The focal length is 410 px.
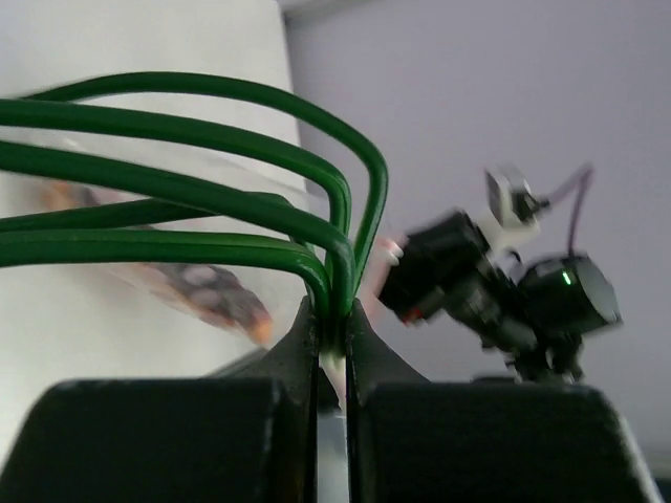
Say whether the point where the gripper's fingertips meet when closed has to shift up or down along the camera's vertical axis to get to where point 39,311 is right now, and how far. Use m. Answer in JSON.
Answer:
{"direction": "down", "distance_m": 0.039}

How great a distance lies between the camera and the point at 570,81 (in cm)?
77.1

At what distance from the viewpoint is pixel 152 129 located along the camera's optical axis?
9.8cm

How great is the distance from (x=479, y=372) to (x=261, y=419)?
3.017ft

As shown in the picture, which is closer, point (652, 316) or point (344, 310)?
point (344, 310)

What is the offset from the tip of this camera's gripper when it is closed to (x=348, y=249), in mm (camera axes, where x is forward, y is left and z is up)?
(-39, -5, 18)

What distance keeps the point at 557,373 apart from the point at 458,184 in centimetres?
55.5

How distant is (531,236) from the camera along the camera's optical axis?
0.348 meters

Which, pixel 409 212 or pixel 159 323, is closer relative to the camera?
pixel 159 323

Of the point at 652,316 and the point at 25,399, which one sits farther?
the point at 652,316

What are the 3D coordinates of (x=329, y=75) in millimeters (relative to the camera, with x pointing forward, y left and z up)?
(963, 19, 413)

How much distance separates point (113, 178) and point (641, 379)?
3.132ft

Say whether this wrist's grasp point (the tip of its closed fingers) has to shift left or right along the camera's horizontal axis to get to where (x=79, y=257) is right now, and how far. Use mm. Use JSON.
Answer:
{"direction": "left", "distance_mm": 54}

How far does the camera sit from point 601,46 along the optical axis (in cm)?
74.6

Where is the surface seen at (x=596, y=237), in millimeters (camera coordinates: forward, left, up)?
(771, -496, 23)

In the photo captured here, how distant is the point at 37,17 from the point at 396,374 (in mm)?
504

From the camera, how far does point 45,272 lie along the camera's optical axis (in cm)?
37.5

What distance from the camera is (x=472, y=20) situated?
2.748ft

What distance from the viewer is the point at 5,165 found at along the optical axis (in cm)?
8.6

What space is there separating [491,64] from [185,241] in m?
0.897

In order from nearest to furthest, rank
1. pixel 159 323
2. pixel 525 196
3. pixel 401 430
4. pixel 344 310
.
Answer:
pixel 401 430
pixel 344 310
pixel 525 196
pixel 159 323

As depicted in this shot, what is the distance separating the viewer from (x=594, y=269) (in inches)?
13.73

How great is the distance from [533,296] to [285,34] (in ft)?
2.895

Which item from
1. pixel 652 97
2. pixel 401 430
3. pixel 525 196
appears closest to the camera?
pixel 401 430

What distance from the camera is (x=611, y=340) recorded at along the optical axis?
0.769 meters

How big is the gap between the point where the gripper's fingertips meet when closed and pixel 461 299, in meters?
0.231

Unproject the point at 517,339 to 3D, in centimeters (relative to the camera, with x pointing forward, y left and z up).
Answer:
(35.9, -16.0, -8.0)
